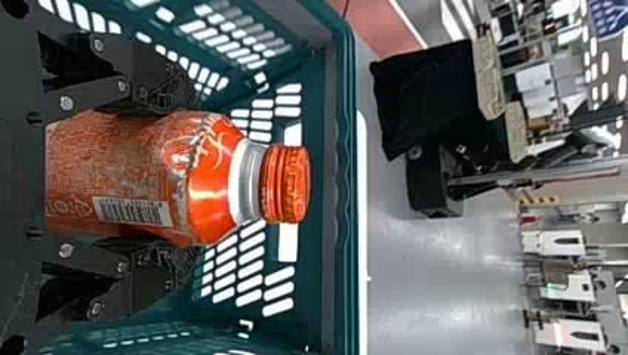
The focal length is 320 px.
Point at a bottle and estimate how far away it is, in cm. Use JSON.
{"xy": [166, 176], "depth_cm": 13.5}
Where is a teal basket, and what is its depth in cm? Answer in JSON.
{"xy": [264, 51], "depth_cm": 33.1}
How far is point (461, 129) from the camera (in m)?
2.306
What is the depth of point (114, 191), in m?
0.144
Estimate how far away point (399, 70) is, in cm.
226.8
